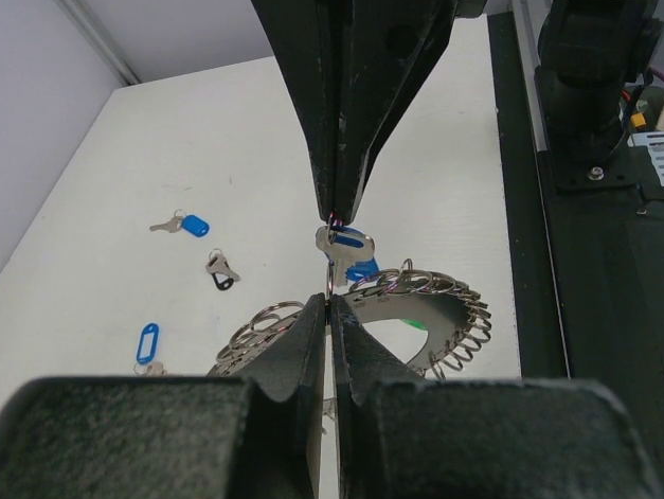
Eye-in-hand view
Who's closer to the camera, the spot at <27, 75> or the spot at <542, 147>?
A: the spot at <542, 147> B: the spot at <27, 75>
A
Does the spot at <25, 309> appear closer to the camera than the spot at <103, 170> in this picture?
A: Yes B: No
A
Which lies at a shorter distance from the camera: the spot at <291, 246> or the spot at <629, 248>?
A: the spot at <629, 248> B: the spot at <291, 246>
A
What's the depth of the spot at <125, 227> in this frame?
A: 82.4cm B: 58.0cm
B
